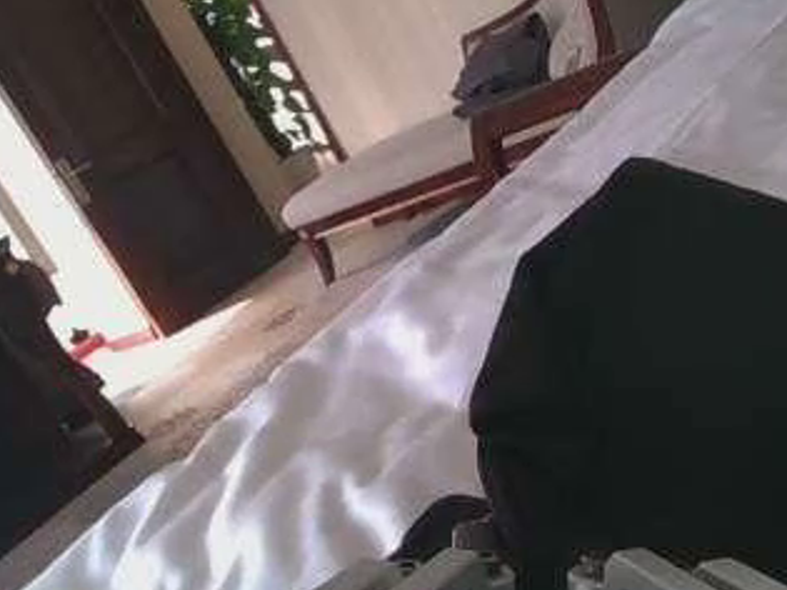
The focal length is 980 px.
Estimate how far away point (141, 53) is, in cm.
486.1
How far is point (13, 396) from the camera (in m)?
3.034
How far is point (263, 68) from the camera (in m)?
5.208
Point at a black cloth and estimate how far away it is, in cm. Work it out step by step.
Pixel: (505, 63)
Edge pixels: (452, 90), (548, 42)
Size in pixels = √((548 − 452)² + (90 − 42)²) = 107 px
True size ≈ 39.6 cm
Depth = focal length × true size / size in pixels = 980 × 39.6 / 107 = 362.7 cm
